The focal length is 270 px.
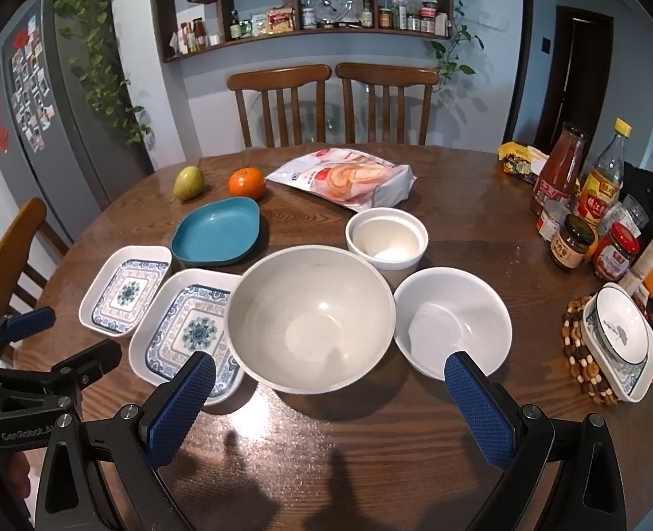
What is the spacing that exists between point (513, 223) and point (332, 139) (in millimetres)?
1097

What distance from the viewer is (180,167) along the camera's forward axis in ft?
1.863

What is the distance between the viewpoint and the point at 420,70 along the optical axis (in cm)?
88.0

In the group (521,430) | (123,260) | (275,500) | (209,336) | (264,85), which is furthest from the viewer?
(264,85)

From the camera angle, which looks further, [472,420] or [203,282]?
[203,282]

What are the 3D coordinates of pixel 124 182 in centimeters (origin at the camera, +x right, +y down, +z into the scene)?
(-102.5, -42.7, 106.5)

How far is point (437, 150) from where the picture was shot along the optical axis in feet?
1.807

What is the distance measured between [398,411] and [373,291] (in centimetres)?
11.0

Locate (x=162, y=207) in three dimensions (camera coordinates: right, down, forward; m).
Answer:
(-0.315, -0.113, 0.451)

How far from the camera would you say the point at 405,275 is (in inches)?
10.29

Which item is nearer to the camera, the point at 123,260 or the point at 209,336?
the point at 209,336

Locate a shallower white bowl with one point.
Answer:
(453, 320)

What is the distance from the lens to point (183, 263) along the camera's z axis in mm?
343

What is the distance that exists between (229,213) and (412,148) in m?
0.419

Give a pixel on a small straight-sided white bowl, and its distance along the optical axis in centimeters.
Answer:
(387, 241), 30.0 centimeters

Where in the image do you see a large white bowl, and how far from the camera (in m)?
(311,319), 0.266 m

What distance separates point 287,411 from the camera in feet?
0.696

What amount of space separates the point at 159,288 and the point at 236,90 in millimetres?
1015

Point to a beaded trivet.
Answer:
(582, 360)

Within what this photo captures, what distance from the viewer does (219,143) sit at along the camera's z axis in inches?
52.75

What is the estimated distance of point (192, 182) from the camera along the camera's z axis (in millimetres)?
427
